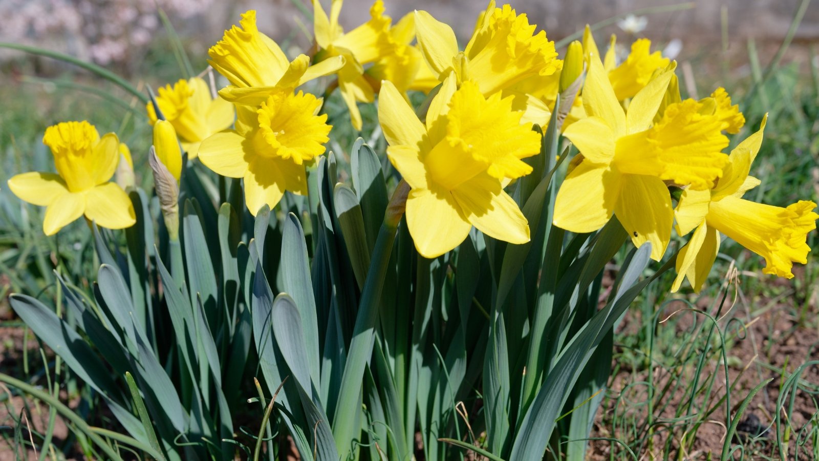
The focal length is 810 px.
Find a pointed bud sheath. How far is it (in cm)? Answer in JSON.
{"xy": [166, 194], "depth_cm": 46.6}
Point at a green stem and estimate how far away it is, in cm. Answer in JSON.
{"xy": [367, 325], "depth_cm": 41.4}
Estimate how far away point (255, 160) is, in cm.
43.0
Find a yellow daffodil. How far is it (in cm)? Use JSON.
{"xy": [636, 160], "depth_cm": 37.9}
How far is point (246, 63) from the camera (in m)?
0.43
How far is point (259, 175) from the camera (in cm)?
43.0
